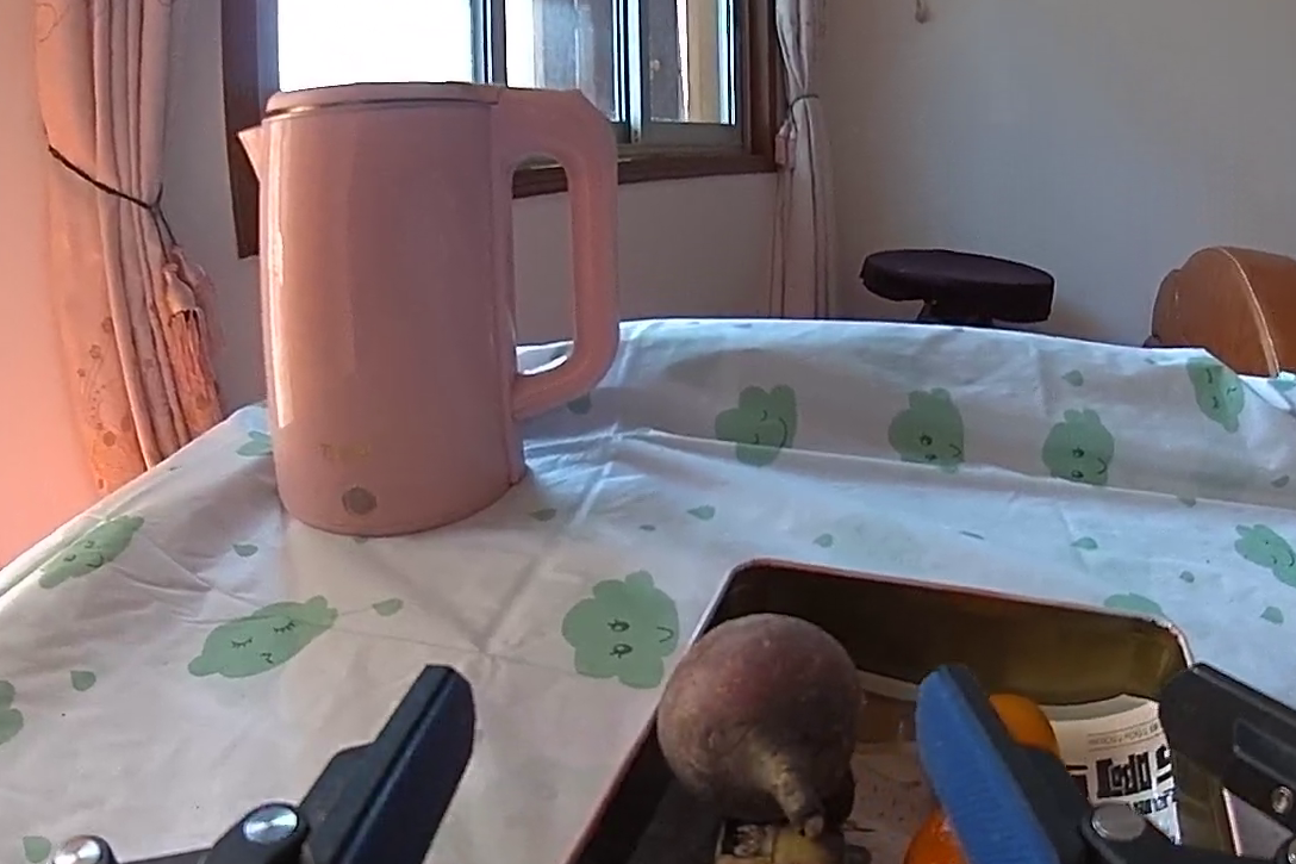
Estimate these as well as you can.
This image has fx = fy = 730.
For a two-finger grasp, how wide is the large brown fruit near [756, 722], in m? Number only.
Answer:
0.044
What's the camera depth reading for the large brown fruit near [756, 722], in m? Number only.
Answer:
0.146
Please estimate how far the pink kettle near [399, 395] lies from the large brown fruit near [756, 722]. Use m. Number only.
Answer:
0.247
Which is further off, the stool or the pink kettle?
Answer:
stool
